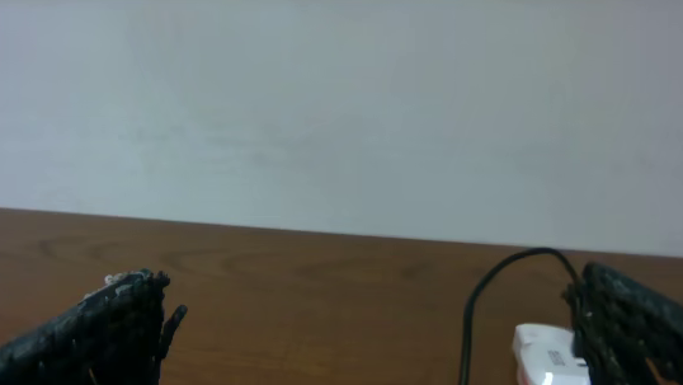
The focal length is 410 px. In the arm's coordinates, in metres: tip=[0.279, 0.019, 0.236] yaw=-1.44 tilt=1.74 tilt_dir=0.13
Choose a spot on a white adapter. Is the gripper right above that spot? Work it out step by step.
White adapter: at (549, 367)
Spot straight below the gripper: below the picture
Error right in the picture ≈ 0.145 m
Error up in the picture ≈ 0.181 m
Picture right, in the arm's axes = (cos(yaw), sin(yaw)) = (cos(-1.44), sin(-1.44)) = (0.130, -0.991)
Picture up, in the arm's axes = (-sin(yaw), cos(yaw)) = (0.991, 0.130)
Move = error right * picture right + error up * picture up = 0.145 * (0.130, -0.991) + 0.181 * (0.991, 0.130) = (0.198, -0.120) m
Target = tip + move = (0.279, 0.019) + (0.198, -0.120) = (0.477, -0.101) m
Distance to move = sqrt(0.198^2 + (-0.120)^2) = 0.232 m
Lined up (within 0.02 m)? 0.232 >= 0.02, so no
